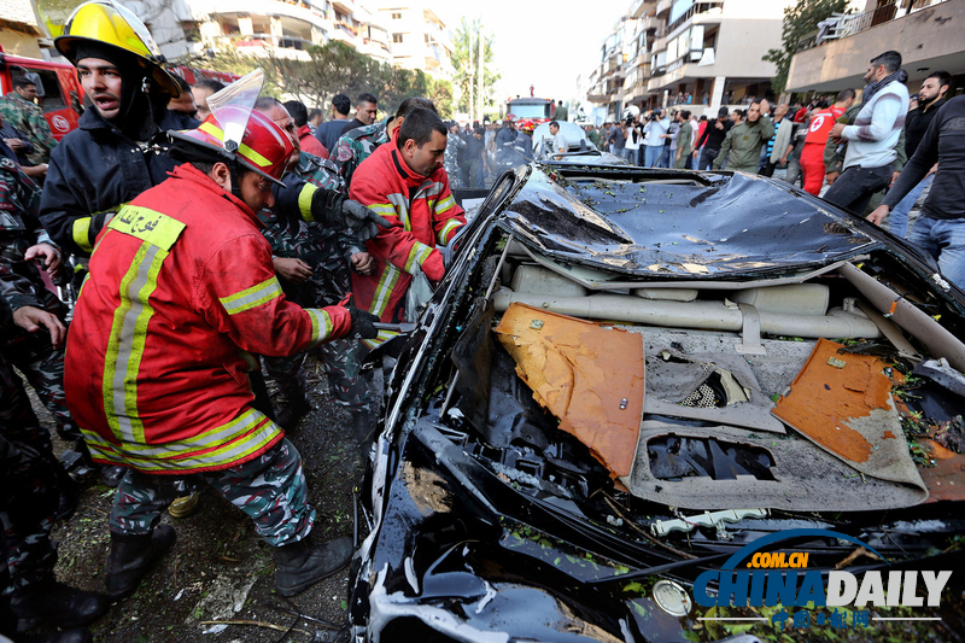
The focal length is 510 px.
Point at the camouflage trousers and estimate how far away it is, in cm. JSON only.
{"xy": [239, 486], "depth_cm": 137.1}
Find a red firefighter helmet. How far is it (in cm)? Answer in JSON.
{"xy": [252, 144], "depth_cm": 133.7}
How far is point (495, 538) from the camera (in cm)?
99.4
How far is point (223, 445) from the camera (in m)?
1.306
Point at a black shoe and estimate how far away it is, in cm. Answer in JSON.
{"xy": [57, 604], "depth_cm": 139.5}
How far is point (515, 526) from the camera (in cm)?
101.1
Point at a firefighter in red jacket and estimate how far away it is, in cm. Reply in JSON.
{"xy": [199, 351], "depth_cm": 129.5}
